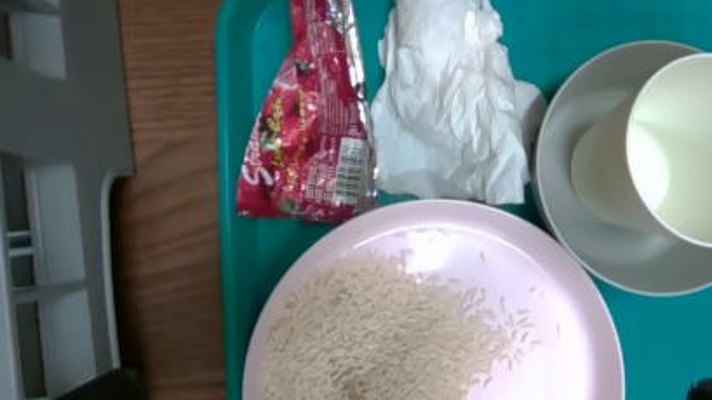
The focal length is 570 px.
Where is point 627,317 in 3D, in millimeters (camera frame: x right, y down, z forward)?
(146, 64, 291)

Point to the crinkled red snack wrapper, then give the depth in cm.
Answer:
[303,105], 29.2 cm

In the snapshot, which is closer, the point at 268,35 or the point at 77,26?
the point at 77,26

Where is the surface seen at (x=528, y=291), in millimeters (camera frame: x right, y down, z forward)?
(90, 48, 288)

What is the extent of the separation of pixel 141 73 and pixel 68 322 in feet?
0.44

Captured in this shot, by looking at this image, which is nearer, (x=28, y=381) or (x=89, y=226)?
(x=28, y=381)

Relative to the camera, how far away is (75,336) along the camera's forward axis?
23.9cm

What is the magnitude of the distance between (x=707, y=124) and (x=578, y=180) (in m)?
0.06

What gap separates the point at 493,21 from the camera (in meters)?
0.28

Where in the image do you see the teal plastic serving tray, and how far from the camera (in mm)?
(246,287), 289 mm

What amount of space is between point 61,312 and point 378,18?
201 mm

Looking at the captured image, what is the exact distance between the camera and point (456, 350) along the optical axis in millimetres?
286

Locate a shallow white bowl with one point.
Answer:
(599, 226)

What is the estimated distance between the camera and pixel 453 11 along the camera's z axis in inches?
10.76

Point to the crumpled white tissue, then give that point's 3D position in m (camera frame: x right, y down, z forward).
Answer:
[443, 79], at (0.043, -0.059, 0.274)

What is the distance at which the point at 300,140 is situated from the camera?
29.1 centimetres

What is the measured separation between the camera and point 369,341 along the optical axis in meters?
0.28

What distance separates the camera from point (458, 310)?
0.29 meters

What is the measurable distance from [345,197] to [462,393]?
0.12 metres

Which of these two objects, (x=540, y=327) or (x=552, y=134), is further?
(x=540, y=327)

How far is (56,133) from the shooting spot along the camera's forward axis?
9.39 inches
